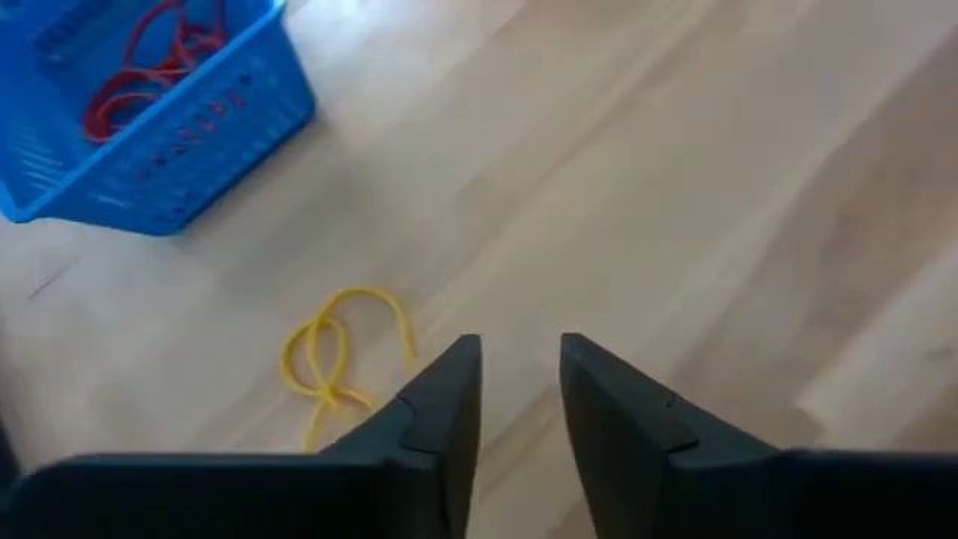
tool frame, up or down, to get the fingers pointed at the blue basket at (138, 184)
up
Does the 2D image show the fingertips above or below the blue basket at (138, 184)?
below
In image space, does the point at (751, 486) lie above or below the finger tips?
below
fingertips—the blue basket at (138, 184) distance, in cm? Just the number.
15.7
